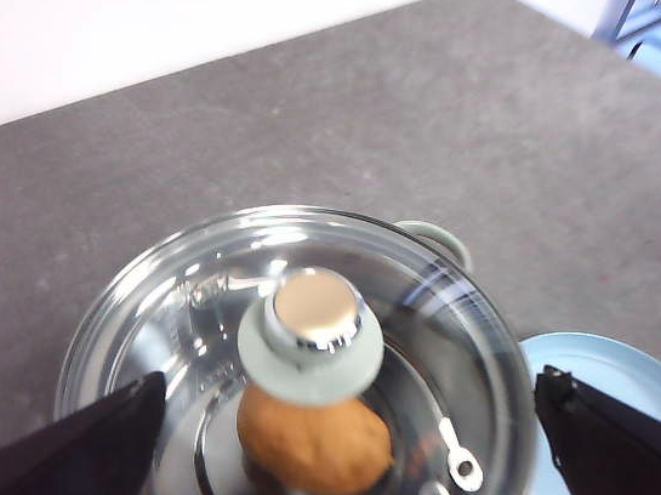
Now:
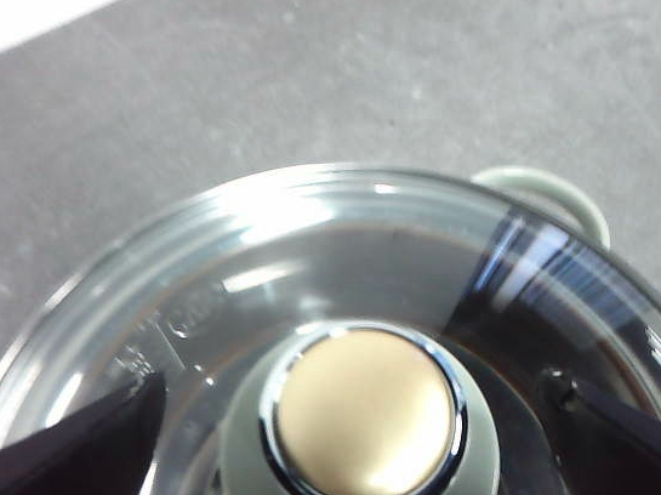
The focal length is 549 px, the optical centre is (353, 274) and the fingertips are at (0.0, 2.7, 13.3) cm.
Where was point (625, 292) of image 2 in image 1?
[479, 302]
